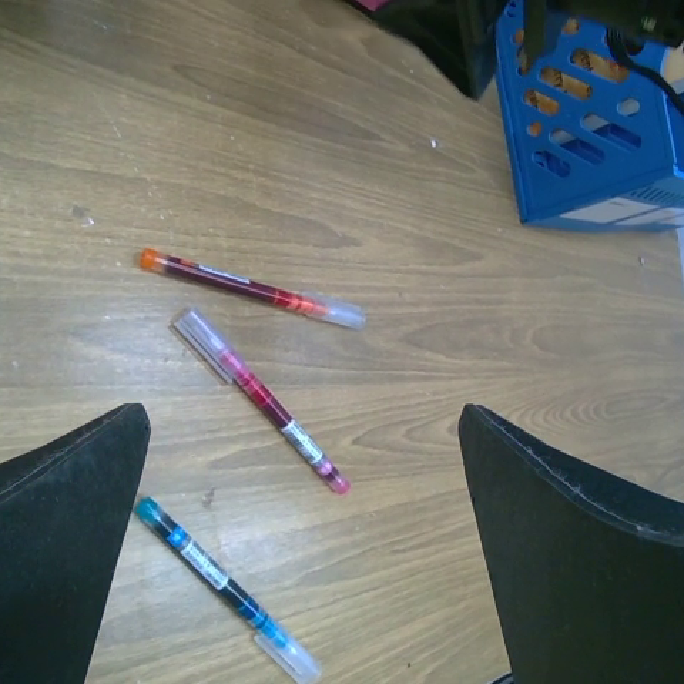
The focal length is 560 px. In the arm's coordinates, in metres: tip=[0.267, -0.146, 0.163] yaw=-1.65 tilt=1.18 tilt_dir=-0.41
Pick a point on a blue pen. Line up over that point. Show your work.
Blue pen: pixel (275, 641)
Going straight down, the gripper lands at: (118, 435)
Gap right in the image ≈ 0.087 m
Gap up in the image ≈ -0.106 m
Image right, in the arm's axes = (cos(yaw), sin(yaw)) = (cos(-1.65), sin(-1.65)) = (-0.079, -0.997)
Image up, in the arm's axes = (-sin(yaw), cos(yaw)) = (0.997, -0.079)
Move = gap right × image right + gap up × image up = 0.087 × (-0.079, -0.997) + (-0.106) × (0.997, -0.079) = (-0.113, -0.078) m
New position = tip + move = (0.267, -0.146) + (-0.113, -0.078) = (0.154, -0.224) m
Length of the move = √((-0.113)² + (-0.078)²) = 0.137 m
Already lined up (within 0.02 m)? 0.137 ≥ 0.02, so no
